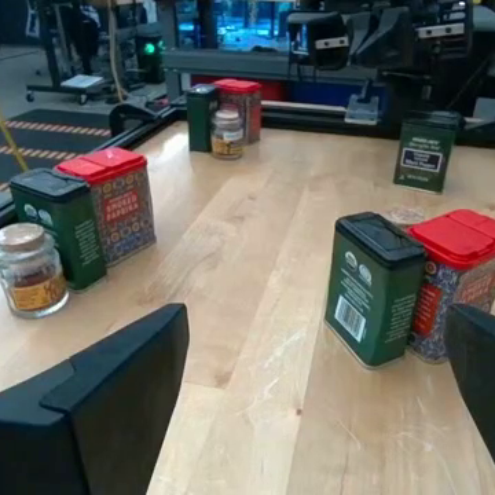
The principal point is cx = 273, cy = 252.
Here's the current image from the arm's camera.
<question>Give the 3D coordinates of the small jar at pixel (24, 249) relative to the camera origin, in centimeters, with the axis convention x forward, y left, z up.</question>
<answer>29.4, 16.5, 0.2</answer>
